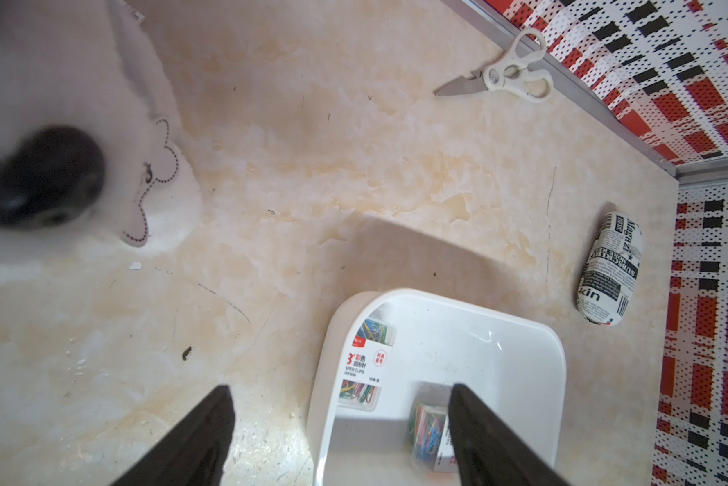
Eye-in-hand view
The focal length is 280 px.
1. If a printer prints this photo starting from its bottom edge, which of the white plush dog at (57, 94) or the black nose at (46, 181) gets printed first?
The black nose.
2. In the camera image, which side of the black nose at (46, 181), right or left, is the one farther from the gripper?
Left.
